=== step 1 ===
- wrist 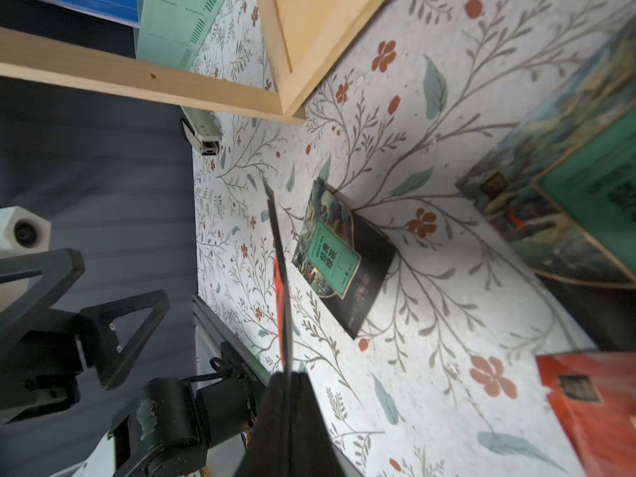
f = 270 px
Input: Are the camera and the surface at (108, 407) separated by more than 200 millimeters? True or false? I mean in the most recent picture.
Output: True
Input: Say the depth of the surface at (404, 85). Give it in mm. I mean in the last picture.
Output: Around 155 millimeters
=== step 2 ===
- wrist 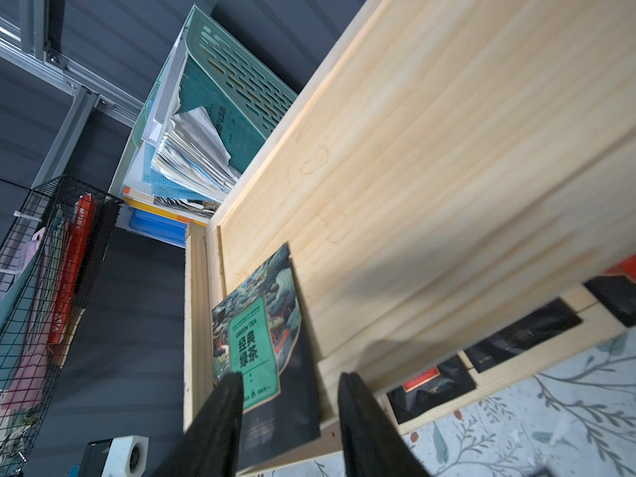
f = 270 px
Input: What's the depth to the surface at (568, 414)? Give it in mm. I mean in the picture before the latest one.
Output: Around 112 millimeters
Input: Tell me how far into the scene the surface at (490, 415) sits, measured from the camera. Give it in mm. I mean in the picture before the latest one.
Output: Around 136 millimeters
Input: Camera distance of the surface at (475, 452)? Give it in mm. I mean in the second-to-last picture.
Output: Around 142 millimeters
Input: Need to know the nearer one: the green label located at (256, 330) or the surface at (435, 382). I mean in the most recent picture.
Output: The green label located at (256, 330)
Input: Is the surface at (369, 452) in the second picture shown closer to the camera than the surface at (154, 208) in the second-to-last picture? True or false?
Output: True
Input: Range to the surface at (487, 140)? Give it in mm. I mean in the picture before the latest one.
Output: Around 127 millimeters
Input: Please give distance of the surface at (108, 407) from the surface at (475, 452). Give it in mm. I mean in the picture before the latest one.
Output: Around 662 millimeters
